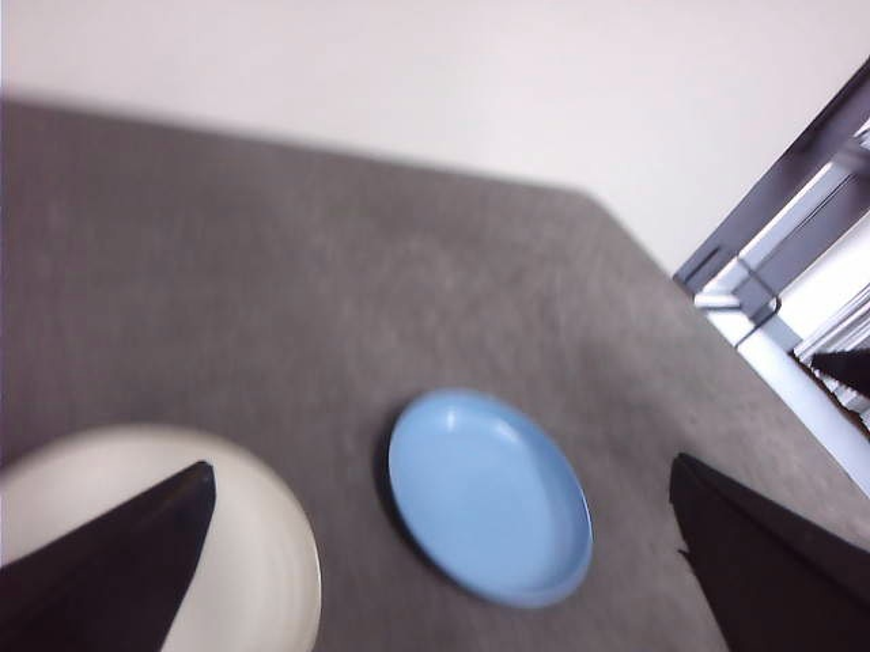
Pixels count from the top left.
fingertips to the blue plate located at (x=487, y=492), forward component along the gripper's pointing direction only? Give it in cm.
Along where the gripper points, the separation between its tips and the blue plate located at (x=487, y=492) is 35.5 centimeters.

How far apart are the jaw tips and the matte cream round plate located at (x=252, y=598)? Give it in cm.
The Euclidean distance from the gripper fingertips to the matte cream round plate located at (x=252, y=598) is 32.7 centimeters.

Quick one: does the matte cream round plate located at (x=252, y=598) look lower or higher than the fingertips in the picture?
In the picture, the matte cream round plate located at (x=252, y=598) appears lower than the fingertips.

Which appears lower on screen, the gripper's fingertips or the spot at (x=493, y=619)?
The spot at (x=493, y=619) is lower in the image.

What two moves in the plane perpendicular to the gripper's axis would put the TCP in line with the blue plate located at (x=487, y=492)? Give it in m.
Aligning the claw with the blue plate located at (x=487, y=492) in gripper coordinates takes 0.036 meters right and 0.258 meters down.

